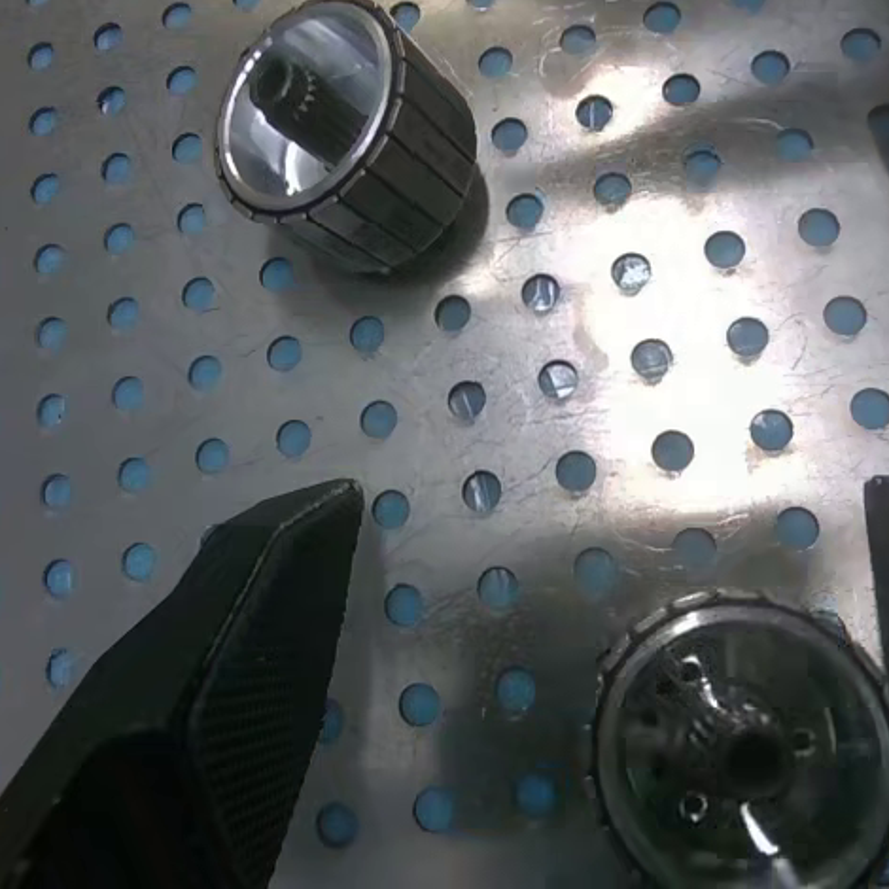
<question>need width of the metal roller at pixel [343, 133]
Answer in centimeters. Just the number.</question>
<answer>3.6</answer>
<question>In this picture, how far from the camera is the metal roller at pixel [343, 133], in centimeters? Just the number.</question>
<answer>10.1</answer>
